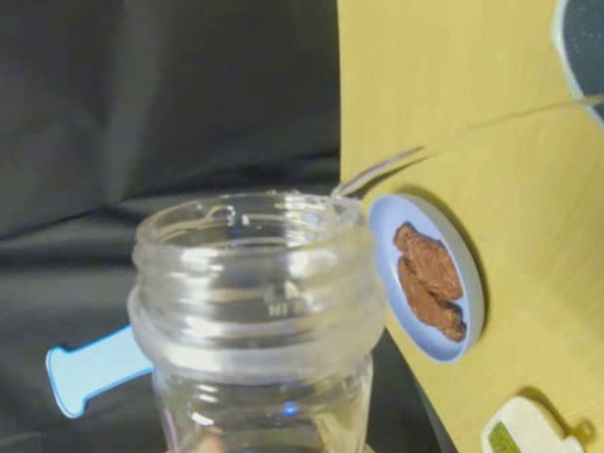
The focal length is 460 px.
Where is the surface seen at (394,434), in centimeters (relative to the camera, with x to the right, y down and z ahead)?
(15.3, 37.0, 65.0)

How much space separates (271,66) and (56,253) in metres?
0.723

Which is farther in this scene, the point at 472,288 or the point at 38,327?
the point at 38,327

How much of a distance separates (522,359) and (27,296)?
1.082m

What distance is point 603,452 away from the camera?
270 mm

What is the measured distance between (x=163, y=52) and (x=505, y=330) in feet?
2.776

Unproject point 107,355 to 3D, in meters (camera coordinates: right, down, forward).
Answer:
(-0.391, 0.277, 0.825)

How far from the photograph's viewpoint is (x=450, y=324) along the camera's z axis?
1.489ft

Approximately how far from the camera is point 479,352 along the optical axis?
438 millimetres

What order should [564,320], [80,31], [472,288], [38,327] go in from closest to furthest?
[564,320], [472,288], [80,31], [38,327]

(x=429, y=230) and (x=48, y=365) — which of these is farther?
(x=48, y=365)

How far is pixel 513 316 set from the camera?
1.226 ft

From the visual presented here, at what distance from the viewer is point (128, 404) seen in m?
0.741

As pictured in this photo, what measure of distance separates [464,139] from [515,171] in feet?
0.208

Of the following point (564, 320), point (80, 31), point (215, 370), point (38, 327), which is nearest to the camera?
point (215, 370)

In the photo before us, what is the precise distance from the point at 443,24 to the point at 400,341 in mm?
486

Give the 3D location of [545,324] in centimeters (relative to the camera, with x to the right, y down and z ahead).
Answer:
(20.1, 8.0, 33.4)

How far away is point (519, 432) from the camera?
36.5cm

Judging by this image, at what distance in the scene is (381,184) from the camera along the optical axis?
1.807 feet

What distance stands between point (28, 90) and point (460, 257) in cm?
92.1

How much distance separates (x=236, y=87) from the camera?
3.176ft

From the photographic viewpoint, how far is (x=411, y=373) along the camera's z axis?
71.5cm

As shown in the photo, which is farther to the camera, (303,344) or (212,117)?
(212,117)
